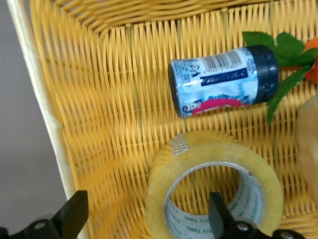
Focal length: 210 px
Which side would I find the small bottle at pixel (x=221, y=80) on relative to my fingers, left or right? Right
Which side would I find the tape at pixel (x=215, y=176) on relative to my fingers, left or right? Right
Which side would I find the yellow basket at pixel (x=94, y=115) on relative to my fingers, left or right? Left
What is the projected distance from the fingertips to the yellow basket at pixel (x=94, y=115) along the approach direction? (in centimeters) 2.6 centimeters
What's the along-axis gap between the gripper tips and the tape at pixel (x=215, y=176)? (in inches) 1.9 inches
